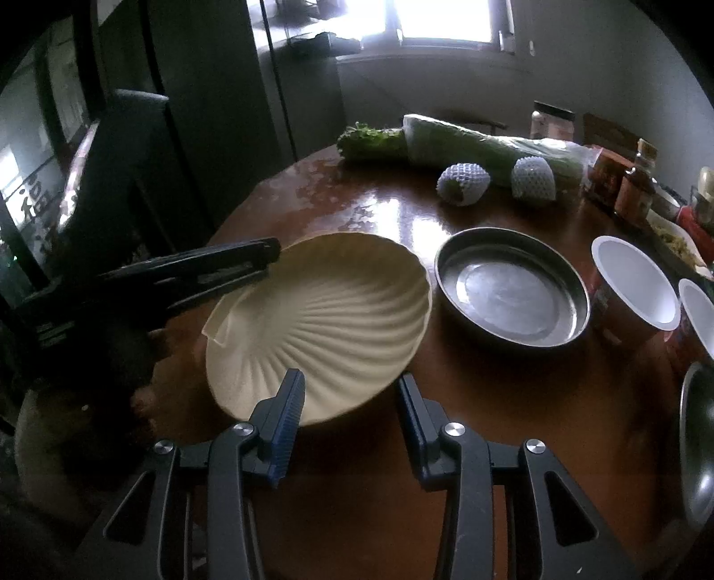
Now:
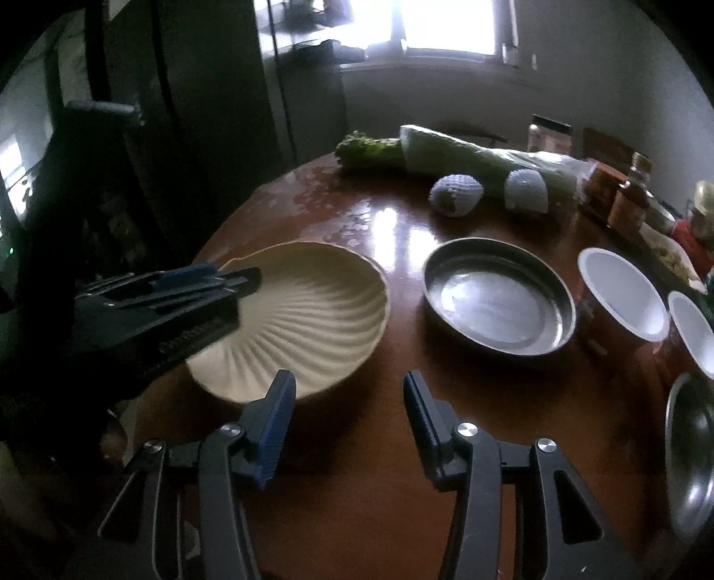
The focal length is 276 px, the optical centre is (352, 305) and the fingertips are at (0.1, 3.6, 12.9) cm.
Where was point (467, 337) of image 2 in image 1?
[483, 330]
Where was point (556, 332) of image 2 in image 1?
[571, 322]
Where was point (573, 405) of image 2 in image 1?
[589, 397]
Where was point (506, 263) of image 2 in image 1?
[518, 252]
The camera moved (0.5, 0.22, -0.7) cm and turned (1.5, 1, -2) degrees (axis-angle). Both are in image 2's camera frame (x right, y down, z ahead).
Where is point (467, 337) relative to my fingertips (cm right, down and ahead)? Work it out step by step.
Match in image 1: (483, 330)
Lens distortion: too large to triangulate
Depth ≈ 16.4 cm
Right of the camera ≈ 7.3 cm
Down from the camera ≈ 2.1 cm
Offset = (right, down, depth) - fingertips = (7.3, 2.1, 16.4) - (0.1, 3.6, 12.9) = (7.2, -1.5, 3.5) cm
Between the fingers? no
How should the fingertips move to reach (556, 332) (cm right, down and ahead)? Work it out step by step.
Match in image 1: (571, 322)
Lens distortion: too large to triangulate
Depth ≈ 18.1 cm
Right of the camera ≈ 16.9 cm
Down from the camera ≈ 2.2 cm
Offset = (right, down, depth) - fingertips = (16.9, 2.2, 18.1) - (0.1, 3.6, 12.9) = (16.8, -1.4, 5.2) cm
Between the fingers? no
